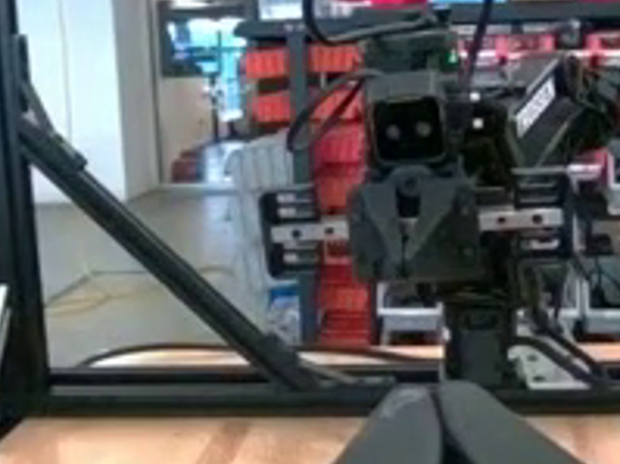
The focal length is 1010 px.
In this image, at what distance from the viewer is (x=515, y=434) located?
91 millimetres

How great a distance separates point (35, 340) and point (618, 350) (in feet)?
1.582

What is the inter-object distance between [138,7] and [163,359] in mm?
4271

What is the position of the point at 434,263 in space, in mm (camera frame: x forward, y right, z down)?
(564, 69, 17)

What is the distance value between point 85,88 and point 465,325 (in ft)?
14.336

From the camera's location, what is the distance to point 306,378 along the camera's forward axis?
2.542 ft

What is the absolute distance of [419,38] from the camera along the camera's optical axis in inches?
25.28

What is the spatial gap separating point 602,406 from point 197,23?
4.397 metres

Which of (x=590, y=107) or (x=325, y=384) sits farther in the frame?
(x=590, y=107)

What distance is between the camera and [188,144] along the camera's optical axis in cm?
496.4

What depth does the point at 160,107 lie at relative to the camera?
16.297ft

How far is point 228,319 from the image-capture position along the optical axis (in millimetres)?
772

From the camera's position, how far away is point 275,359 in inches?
30.55

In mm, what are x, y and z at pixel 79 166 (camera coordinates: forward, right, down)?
(797, -178, -51)

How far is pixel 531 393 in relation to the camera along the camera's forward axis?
743 mm

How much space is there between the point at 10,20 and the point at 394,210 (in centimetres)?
38.1

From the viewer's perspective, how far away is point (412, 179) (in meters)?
0.582

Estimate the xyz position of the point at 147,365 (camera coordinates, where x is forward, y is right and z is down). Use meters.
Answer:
(0.887, -0.140, 0.116)

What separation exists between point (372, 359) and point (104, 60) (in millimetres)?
4248
